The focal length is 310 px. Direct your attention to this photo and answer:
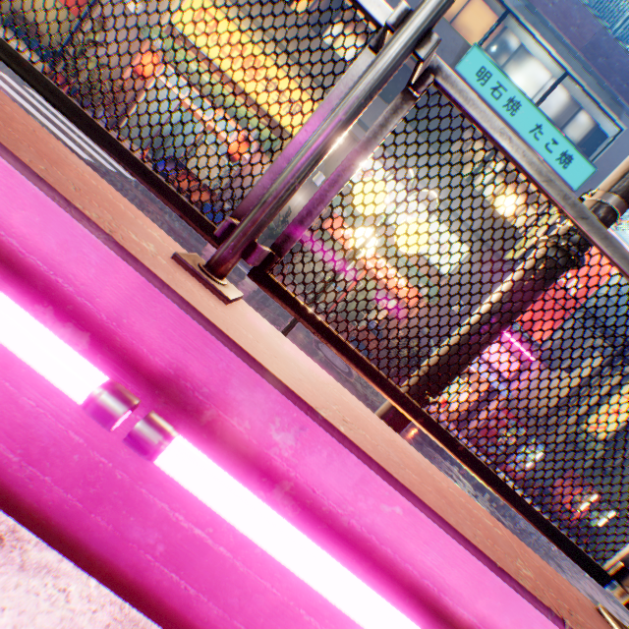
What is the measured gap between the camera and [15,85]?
703 centimetres

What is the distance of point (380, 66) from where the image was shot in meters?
1.07

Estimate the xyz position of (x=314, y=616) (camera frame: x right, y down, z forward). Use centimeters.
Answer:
(0, 103, 107)

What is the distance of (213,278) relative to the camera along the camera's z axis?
1176 mm

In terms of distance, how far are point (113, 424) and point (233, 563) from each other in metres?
0.68

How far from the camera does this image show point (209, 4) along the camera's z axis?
10.3 m

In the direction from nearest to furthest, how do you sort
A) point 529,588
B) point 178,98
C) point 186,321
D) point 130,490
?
1. point 186,321
2. point 130,490
3. point 529,588
4. point 178,98

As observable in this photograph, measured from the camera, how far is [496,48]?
1070 cm

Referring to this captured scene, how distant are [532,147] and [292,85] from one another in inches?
326

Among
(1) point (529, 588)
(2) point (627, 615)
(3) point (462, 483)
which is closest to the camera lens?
(1) point (529, 588)

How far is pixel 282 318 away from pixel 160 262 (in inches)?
259

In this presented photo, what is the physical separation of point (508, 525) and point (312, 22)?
15.9 m

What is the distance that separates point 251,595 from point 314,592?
0.22 m

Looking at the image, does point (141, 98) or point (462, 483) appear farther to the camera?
point (141, 98)

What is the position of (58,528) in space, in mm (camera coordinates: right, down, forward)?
(-847, 707, 1040)

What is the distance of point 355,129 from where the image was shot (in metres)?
10.6

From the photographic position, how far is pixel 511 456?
1320cm

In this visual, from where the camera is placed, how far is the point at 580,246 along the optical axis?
1376 mm

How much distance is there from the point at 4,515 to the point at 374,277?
4.80 ft

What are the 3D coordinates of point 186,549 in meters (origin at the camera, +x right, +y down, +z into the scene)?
(-0.42, 0.78, 1.04)

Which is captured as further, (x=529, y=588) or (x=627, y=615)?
(x=627, y=615)

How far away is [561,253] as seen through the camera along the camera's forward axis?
183cm

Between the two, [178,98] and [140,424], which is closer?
[140,424]
